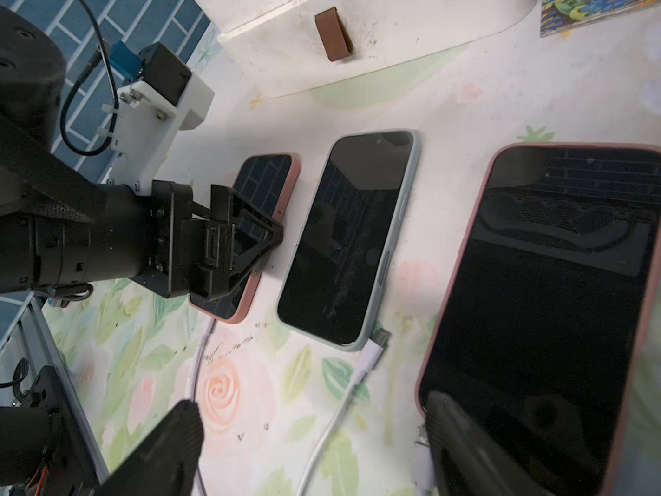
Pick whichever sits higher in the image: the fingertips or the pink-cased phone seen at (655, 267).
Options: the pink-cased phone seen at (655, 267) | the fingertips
the pink-cased phone seen at (655, 267)
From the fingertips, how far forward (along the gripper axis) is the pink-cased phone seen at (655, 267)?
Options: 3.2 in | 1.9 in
1.9 in
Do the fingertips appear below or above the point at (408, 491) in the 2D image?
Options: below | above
above
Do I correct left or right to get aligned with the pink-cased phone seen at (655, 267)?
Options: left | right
right
